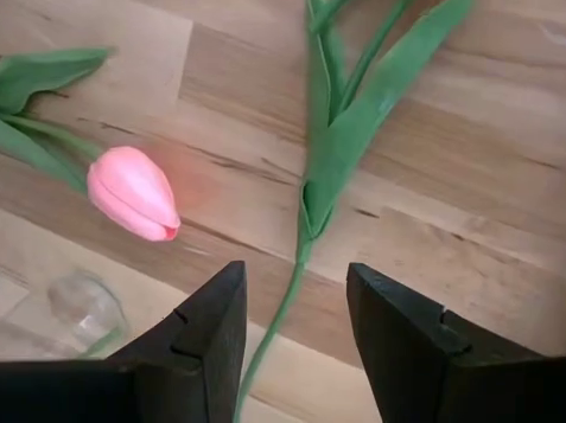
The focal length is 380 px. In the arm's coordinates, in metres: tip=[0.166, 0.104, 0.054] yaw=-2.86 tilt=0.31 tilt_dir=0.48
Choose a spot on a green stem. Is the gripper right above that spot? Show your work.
Green stem: pixel (324, 185)
Spot straight below the gripper: (331, 207)
Offset right in the image ≈ -0.002 m
Offset up in the image ≈ 0.010 m
Image right, in the arm's axes = (cos(yaw), sin(yaw)) = (cos(-2.86), sin(-2.86)) = (-0.961, -0.278)
Image up, in the arm's axes = (-sin(yaw), cos(yaw)) = (0.278, -0.961)
Move = offset right · image right + offset up · image up = -0.002 · (-0.961, -0.278) + 0.010 · (0.278, -0.961) = (0.005, -0.009) m
New position = tip + move = (0.166, 0.104) + (0.005, -0.009) = (0.171, 0.095) m
Distance to move = √(0.005² + (-0.009)²) = 0.010 m
Lined up (within 0.02 m)? 0.010 < 0.02, so yes
